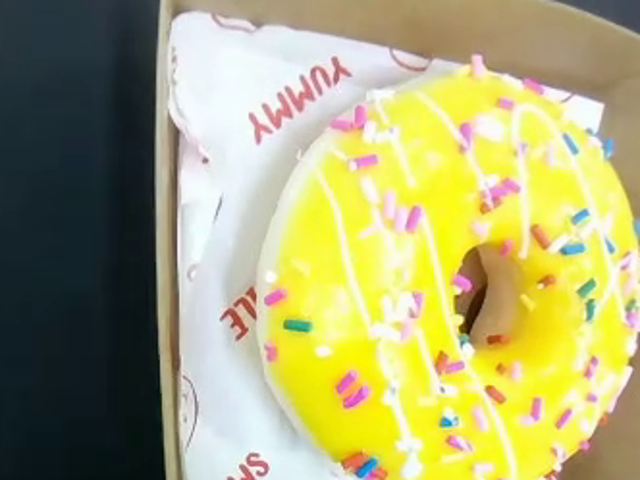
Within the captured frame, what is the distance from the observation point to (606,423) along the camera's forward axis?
0.165 m

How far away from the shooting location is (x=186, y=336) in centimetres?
13.5

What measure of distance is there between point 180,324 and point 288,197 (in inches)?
1.30

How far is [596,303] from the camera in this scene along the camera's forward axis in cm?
13.9

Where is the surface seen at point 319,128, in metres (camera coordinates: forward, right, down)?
(0.134, 0.000, -0.021)

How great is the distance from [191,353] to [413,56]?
0.244 ft

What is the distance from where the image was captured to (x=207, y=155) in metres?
0.130

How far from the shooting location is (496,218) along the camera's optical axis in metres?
0.130

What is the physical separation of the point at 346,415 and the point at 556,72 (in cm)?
9.3

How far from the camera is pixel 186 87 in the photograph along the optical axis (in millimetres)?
129

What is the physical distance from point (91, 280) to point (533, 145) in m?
0.091

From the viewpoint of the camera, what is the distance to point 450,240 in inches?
4.98

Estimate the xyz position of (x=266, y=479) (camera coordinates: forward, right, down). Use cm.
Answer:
(13.8, -1.0, 4.9)

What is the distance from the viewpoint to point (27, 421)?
0.450ft

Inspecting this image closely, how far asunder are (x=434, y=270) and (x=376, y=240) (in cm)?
1.3

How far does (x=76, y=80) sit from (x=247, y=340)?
0.064 metres

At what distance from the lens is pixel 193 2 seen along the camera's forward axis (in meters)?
0.128

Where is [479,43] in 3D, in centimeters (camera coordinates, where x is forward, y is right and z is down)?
(14.2, 3.4, -4.1)
